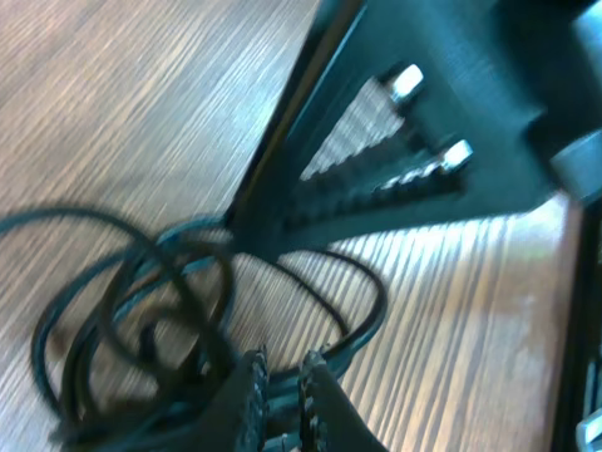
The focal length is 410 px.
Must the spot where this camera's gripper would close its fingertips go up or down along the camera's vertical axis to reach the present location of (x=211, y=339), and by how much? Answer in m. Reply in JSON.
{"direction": "down", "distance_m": 0.023}

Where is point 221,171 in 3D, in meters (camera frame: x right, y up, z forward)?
(-0.045, 0.031, 0.227)

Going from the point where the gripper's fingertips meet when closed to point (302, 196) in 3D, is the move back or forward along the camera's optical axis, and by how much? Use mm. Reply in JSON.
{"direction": "forward", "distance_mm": 33}

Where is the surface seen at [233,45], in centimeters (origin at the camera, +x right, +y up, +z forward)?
(-4.1, 11.1, 24.8)

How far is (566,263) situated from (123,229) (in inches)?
13.97

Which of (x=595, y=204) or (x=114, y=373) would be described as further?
(x=595, y=204)

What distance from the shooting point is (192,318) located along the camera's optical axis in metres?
0.202

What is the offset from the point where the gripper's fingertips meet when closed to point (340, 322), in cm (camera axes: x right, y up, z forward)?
(2.7, -2.3, 14.6)

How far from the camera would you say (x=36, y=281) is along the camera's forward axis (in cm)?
17.5

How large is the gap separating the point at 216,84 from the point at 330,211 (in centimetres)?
15.3

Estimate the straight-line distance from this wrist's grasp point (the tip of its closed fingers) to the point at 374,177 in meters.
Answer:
0.065

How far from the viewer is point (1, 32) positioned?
190mm

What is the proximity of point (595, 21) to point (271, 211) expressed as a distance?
0.081 metres

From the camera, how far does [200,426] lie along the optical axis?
0.060 m

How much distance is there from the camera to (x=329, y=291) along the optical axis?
0.242 m

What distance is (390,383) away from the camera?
0.248 metres

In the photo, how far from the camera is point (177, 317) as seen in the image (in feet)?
0.652

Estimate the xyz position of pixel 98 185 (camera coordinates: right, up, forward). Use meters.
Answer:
(-0.099, 0.020, 0.196)

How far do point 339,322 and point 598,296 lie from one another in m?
0.233

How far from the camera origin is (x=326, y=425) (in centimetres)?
6.1

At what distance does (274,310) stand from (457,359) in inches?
5.44

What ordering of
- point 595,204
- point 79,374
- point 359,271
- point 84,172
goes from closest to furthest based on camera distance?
point 79,374 → point 84,172 → point 359,271 → point 595,204

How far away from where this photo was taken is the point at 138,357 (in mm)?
187

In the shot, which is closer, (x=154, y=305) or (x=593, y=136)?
(x=593, y=136)

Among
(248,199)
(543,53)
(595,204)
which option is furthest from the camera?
(595,204)

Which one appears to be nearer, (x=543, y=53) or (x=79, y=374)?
(x=543, y=53)
